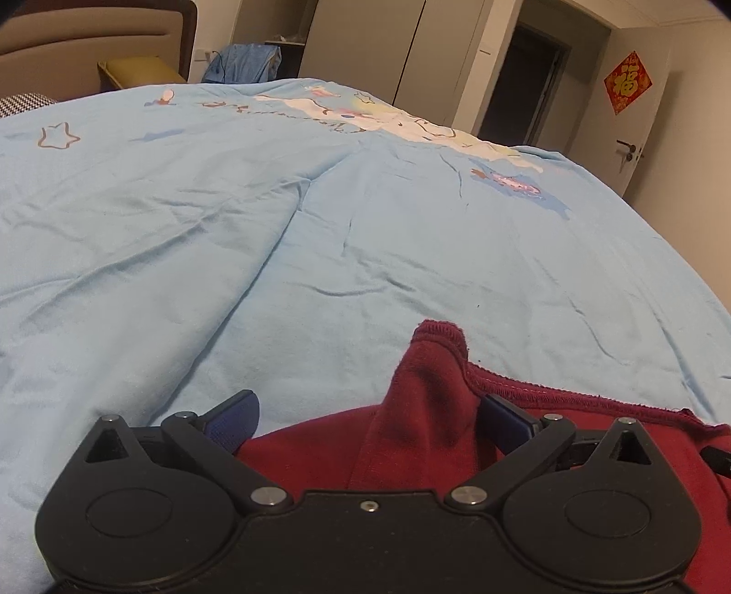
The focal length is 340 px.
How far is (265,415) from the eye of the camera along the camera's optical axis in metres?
0.129

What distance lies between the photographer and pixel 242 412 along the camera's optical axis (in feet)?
0.373

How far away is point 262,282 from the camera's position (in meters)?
0.193

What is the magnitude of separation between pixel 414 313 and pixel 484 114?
2.815 metres

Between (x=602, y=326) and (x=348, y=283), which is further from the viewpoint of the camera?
(x=602, y=326)

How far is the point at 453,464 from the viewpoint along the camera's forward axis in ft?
0.391

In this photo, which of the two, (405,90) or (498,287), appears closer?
(498,287)

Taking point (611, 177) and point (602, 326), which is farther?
point (611, 177)

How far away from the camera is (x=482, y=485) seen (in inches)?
2.48

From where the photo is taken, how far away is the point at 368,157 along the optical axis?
1.595ft

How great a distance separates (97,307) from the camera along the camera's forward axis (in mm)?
123

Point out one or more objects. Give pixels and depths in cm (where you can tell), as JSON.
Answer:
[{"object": "light blue bedspread", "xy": [319, 238], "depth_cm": 25.2}, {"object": "red decoration", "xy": [626, 82]}, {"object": "door", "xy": [640, 105]}, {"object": "dark red garment", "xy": [424, 411]}, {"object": "headboard", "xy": [87, 32]}]

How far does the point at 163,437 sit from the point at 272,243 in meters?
0.163

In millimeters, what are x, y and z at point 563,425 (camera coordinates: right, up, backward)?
(57, -33, -87)

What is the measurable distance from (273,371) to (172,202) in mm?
172

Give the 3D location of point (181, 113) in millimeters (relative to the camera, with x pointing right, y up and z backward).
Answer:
(-383, 404, -519)

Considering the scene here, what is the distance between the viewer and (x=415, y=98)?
2.270 meters

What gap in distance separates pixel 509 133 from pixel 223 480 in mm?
4517
